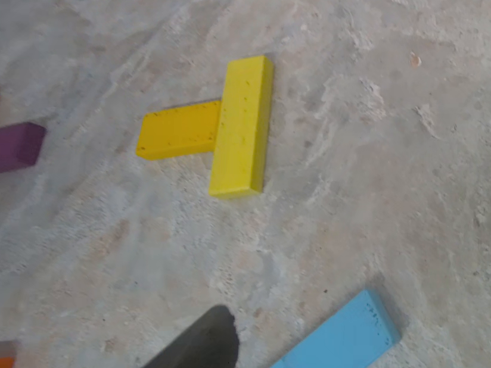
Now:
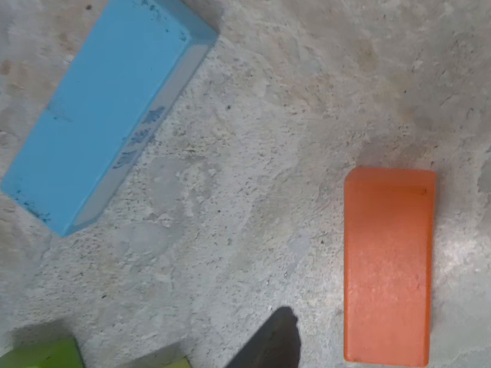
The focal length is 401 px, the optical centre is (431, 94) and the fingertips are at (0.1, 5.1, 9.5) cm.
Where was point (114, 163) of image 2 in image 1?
out of view
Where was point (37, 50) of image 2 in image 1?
[282, 308]
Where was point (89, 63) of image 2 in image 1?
[318, 341]
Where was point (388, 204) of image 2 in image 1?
out of view
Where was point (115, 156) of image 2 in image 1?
out of view
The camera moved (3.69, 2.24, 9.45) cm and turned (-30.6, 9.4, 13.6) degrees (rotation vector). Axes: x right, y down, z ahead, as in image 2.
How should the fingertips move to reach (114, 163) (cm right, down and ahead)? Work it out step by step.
Match in image 1: out of view, so can't triangulate
Estimated depth ≈ 13.9 cm
Right of the camera ≈ -11.0 cm
Down from the camera ≈ 2.2 cm
From the fingertips = (right, down, depth) - fingertips = (-11.0, 2.2, 13.9) - (0.1, 5.1, 9.5) = (-11.1, -2.9, 4.4) cm
Between the fingers? no
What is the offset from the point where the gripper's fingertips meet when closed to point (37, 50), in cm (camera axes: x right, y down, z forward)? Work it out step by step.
Match in image 1: (282, 308)
Lens distortion: small
Without the rotation = (282, 308) rotated by (30.6, -9.4, -13.6) degrees = (256, 116)
Disparity in x = 256 - 37 = 219 px
Pixels from centre = 256 - 431 = -175 px
Depth = (focal length · move right - pixels from centre · move ahead) / disparity = (401 · 3.69 - (-175) · 9.45) / 219 = (1479.69 - (-1653.75)) / 219 = 3133.44 / 219 = 14.3 cm
Right of the camera = (x - centre x) · depth / focal length = (37 - 431) · 14.3 / 401 = -14.1 cm
Down from the camera = (y - centre y) · depth / focal length = (50 - 94) · 14.3 / 401 = -1.6 cm
From the fingertips = (right, down, depth) - fingertips = (-14.1, -1.6, 14.3) - (0.1, 5.1, 9.5) = (-14.2, -6.7, 4.8) cm
Between the fingers? no
